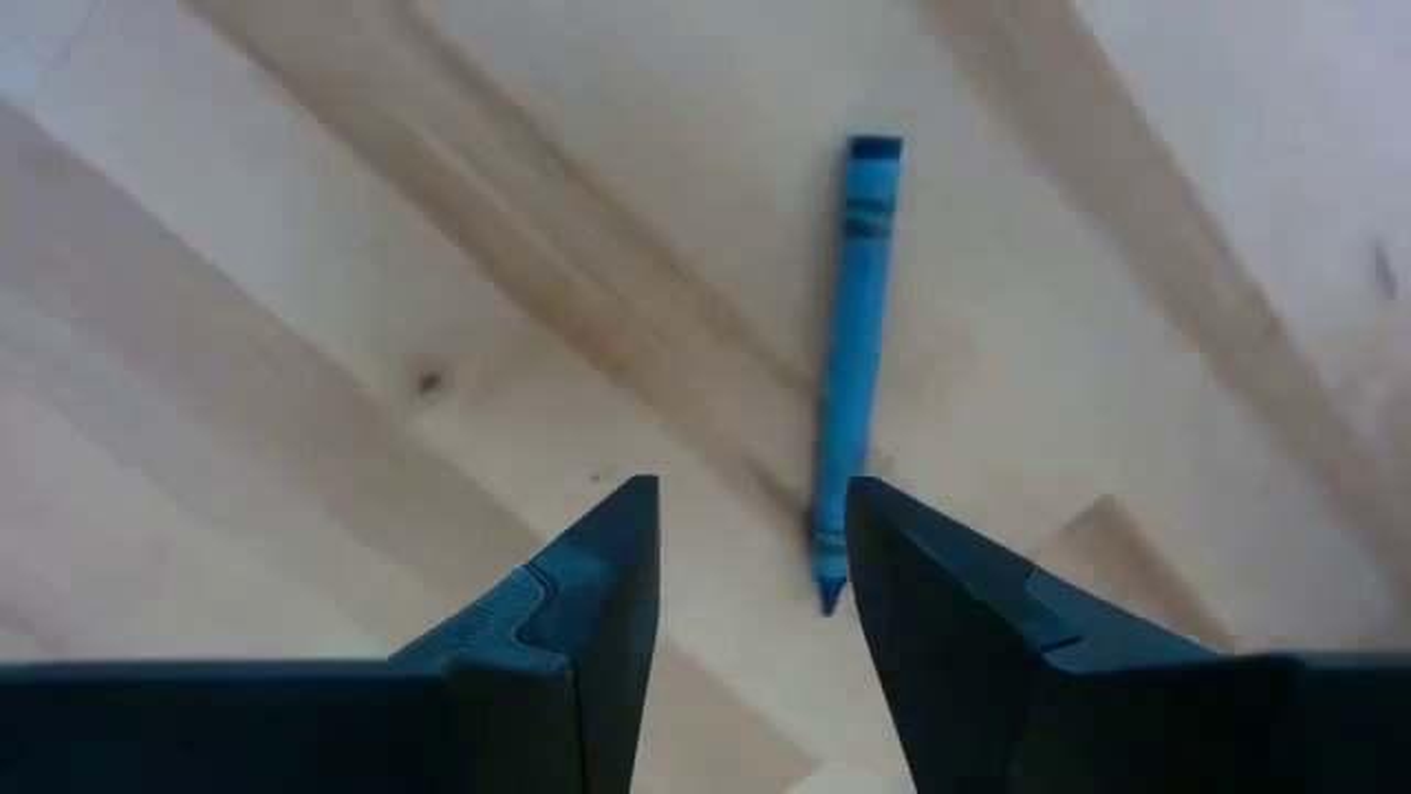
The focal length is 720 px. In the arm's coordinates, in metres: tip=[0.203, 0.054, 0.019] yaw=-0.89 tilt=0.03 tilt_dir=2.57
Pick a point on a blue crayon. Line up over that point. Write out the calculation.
Blue crayon: pixel (849, 358)
Where the gripper would land: (767, 437)
Offset right in the image ≈ 0.015 m
Offset up in the image ≈ 0.016 m
Image right, in the arm's axes = (cos(yaw), sin(yaw)) = (cos(-0.89), sin(-0.89)) = (0.629, -0.777)
Image up, in the arm's axes = (-sin(yaw), cos(yaw)) = (0.777, 0.629)
Move = offset right * image right + offset up * image up = 0.015 * (0.629, -0.777) + 0.016 * (0.777, 0.629) = (0.022, -0.002) m
Goal = tip + move = (0.203, 0.054) + (0.022, -0.002) = (0.225, 0.052) m
Length of the move = sqrt(0.022^2 + (-0.002)^2) = 0.022 m
Lined up already (within 0.02 m)? 0.022 >= 0.02, so no
